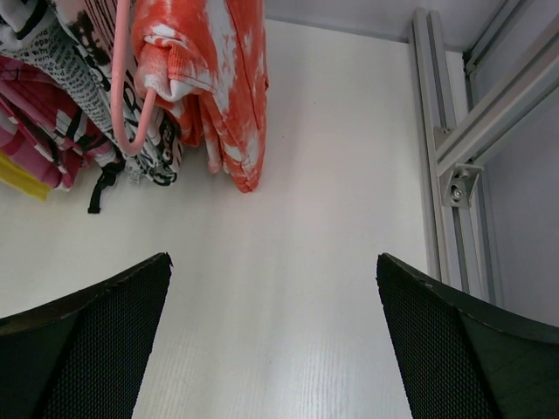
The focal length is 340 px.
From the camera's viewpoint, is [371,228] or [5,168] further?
[371,228]

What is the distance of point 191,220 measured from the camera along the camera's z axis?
0.437 m

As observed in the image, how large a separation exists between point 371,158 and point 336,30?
263mm

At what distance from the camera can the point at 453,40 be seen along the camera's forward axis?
613 mm

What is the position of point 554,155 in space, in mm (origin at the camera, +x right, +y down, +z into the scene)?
(313, -64, 385)

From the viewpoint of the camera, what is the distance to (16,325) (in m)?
0.073

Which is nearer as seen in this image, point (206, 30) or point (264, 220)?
point (206, 30)

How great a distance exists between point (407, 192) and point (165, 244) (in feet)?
1.084

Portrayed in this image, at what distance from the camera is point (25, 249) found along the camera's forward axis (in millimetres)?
409

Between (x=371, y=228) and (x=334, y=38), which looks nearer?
(x=371, y=228)

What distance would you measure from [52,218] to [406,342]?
45.3 centimetres

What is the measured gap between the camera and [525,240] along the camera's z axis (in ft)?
1.358

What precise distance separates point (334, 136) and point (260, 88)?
176 millimetres

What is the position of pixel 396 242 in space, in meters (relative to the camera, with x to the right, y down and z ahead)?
(0.152, 0.039, 0.446)

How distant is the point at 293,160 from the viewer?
48.2cm

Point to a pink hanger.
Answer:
[118,96]

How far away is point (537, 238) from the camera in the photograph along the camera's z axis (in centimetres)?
39.5

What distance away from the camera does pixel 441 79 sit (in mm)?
517
